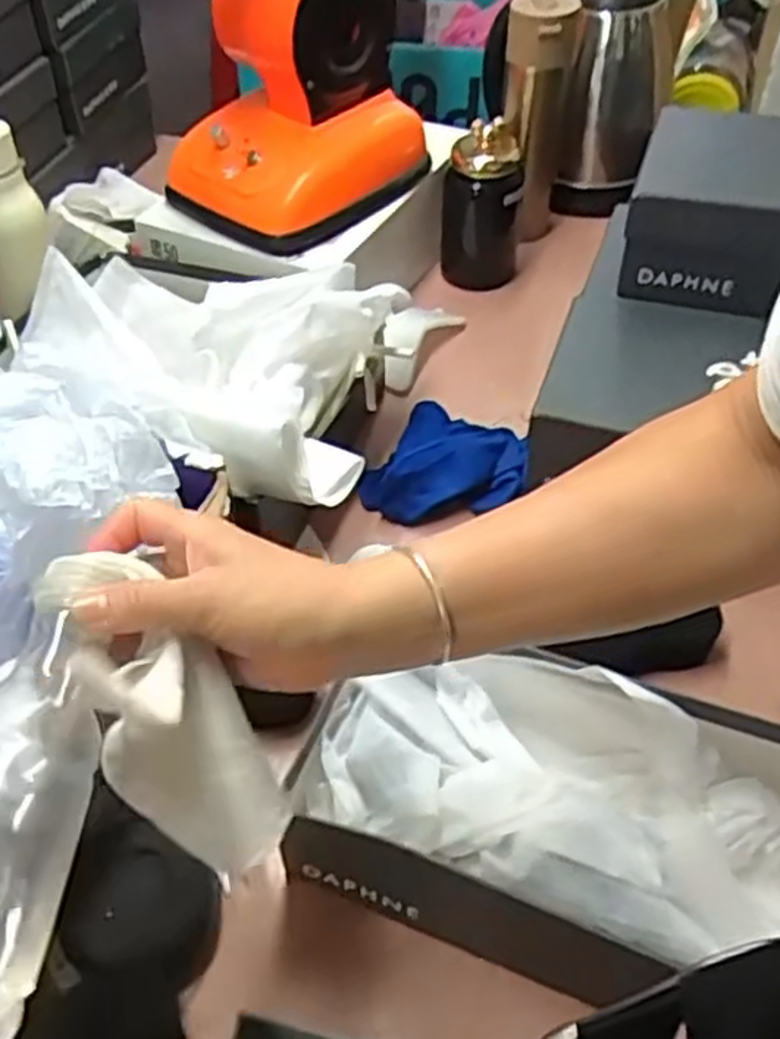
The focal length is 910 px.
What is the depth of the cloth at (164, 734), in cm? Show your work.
Edges: (82, 553), (238, 878)
True size ≈ 15.5 cm
Size in the image = sqrt((238 - 82)^2 + (878 - 553)^2) = 361 px
Depth = focal length * true size / size in the image = 910 * 15.5 / 361 = 39.1 cm
